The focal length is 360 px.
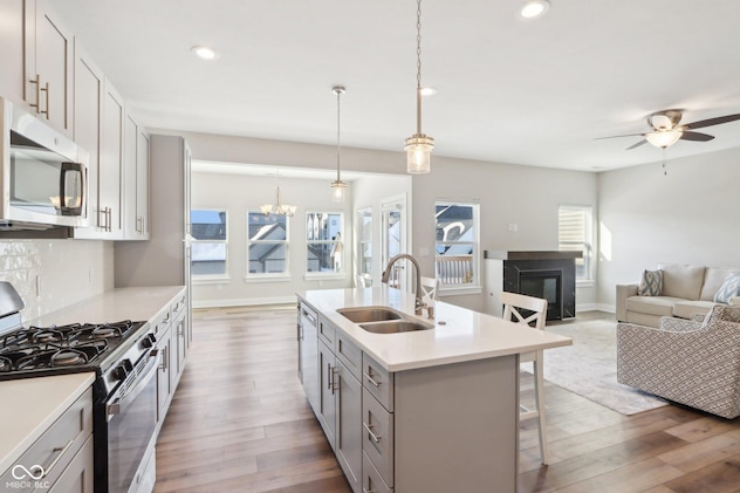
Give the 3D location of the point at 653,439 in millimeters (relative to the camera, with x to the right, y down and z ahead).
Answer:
(1935, 1316, 2480)

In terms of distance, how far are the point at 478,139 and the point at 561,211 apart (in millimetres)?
3152

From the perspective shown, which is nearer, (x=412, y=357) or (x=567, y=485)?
(x=412, y=357)

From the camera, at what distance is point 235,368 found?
3.88 metres

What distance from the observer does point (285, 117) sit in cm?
391

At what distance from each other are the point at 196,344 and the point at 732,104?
6.48m

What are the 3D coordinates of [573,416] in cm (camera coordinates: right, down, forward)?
(157, 132, 282)

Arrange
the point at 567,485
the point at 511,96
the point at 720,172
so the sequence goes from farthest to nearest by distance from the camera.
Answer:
the point at 720,172
the point at 511,96
the point at 567,485

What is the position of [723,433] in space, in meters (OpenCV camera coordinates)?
(2.48, 1.31, 2.55)

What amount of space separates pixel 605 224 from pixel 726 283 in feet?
7.85

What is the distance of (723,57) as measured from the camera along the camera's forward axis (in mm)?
2638

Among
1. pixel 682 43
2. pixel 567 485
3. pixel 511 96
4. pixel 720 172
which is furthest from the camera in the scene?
pixel 720 172

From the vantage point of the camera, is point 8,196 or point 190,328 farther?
point 190,328

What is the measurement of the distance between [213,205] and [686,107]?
24.1 feet

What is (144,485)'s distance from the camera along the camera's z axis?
1776mm

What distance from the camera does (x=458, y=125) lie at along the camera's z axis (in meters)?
4.25

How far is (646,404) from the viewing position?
118 inches

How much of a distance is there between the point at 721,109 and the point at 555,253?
2.80m

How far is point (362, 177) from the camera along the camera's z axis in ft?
25.2

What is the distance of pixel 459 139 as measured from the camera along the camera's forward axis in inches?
191

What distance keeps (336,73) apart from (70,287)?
2.52 metres

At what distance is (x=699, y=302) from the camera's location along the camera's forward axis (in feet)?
16.0

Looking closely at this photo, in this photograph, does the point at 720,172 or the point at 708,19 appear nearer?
the point at 708,19
